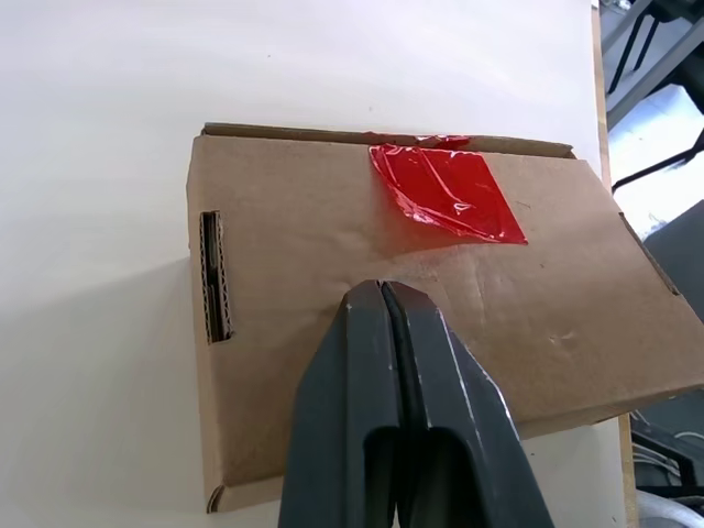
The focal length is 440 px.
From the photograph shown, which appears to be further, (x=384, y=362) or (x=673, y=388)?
(x=673, y=388)

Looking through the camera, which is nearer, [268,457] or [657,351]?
[268,457]

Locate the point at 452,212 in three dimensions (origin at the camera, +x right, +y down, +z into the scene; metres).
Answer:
(0.029, -0.015, 0.121)

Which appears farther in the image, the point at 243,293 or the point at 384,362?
the point at 243,293

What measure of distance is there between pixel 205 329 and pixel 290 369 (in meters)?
0.020

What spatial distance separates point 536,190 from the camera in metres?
0.139

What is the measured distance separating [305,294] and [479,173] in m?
0.072

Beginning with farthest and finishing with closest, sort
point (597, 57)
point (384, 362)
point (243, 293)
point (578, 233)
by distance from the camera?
1. point (597, 57)
2. point (578, 233)
3. point (243, 293)
4. point (384, 362)

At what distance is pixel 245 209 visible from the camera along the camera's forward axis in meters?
0.106

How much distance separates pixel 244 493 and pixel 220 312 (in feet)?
0.115

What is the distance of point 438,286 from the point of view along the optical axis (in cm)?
10.8

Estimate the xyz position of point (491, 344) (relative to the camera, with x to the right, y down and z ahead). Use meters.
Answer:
(0.033, 0.019, 0.102)

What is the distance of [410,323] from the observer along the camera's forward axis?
69 mm

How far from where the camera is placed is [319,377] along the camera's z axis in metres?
0.065

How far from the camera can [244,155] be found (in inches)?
4.53

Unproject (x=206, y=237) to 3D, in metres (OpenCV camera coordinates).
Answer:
(-0.033, -0.007, 0.099)

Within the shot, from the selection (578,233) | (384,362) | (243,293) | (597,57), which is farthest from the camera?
(597,57)

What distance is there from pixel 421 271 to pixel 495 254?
0.077 feet

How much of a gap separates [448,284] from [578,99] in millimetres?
257

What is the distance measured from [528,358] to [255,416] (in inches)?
2.52

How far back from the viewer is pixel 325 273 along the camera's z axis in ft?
0.333

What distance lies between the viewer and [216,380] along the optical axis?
8.2 cm

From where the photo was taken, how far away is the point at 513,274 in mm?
115
